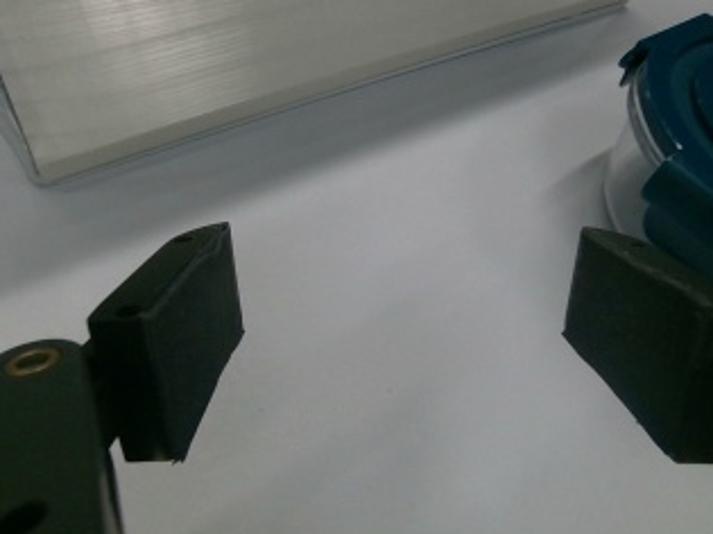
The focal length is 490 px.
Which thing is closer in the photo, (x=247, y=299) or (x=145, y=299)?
(x=145, y=299)

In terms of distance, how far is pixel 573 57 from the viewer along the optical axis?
0.31m

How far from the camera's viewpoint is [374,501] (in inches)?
6.25

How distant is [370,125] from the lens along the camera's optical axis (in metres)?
0.26

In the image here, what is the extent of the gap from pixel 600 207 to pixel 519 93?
0.09 metres

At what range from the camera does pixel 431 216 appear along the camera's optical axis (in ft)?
0.75

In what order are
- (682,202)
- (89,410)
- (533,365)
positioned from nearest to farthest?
(89,410)
(682,202)
(533,365)

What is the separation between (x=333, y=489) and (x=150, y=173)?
16.0 cm

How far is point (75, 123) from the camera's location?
22.4 centimetres

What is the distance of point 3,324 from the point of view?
181 mm

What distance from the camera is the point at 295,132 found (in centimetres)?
25.1

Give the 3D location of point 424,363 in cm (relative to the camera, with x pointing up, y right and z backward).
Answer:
(-3.7, 2.6, -18.7)

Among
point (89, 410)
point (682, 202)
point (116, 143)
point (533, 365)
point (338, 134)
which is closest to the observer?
point (89, 410)

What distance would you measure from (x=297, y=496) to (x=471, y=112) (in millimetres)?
214

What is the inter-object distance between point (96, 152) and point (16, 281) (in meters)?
0.06

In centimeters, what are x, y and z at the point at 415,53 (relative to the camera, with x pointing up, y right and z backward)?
(12.2, 3.4, -27.9)

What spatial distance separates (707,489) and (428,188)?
0.16 m

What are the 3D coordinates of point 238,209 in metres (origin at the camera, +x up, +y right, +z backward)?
(0.026, -0.052, -0.221)

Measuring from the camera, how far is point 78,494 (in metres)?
0.05

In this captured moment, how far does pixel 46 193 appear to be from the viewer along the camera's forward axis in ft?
0.71

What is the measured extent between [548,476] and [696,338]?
0.11 m

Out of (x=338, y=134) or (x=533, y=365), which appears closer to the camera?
(x=533, y=365)
